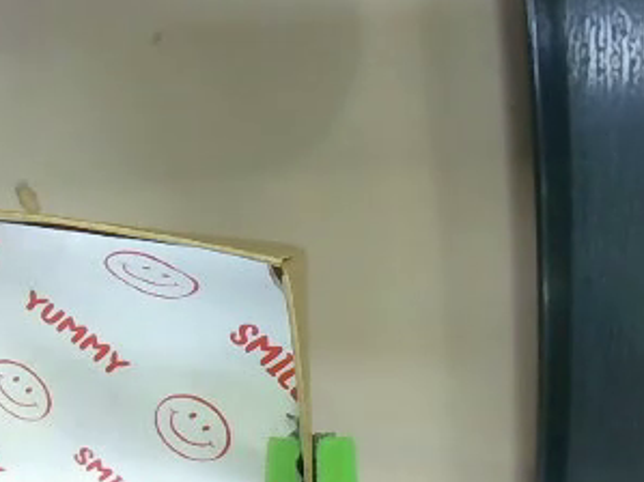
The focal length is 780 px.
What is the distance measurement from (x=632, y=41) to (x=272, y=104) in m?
0.147

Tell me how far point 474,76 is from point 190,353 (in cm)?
20.3

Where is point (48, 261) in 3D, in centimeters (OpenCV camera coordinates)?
(-4.8, 0.3, 13.1)

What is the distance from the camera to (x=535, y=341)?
338mm

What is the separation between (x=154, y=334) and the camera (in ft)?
0.444

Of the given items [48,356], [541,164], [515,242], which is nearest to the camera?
[48,356]

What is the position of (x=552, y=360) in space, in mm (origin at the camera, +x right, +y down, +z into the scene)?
(98, 50, 321)

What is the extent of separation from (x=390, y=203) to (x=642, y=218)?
10.7 centimetres

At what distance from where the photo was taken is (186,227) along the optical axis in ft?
1.091

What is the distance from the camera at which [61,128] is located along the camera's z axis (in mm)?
322

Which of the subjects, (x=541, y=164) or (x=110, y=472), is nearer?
(x=110, y=472)

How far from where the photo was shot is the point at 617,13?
0.285 meters

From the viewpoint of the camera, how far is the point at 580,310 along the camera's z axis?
1.072 feet

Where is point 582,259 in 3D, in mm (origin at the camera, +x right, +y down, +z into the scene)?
(110, 7, 319)

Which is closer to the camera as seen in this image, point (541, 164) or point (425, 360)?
point (541, 164)

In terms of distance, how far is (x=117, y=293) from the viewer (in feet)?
0.434

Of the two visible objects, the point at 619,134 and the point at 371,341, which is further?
the point at 371,341

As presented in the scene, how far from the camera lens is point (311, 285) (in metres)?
0.337

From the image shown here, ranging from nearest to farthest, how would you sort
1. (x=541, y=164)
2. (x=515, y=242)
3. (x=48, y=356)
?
(x=48, y=356) < (x=541, y=164) < (x=515, y=242)

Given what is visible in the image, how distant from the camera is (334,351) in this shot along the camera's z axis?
0.347 meters

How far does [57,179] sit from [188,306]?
22.2 centimetres

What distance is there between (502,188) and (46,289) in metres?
0.223

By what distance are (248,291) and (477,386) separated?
0.785 ft
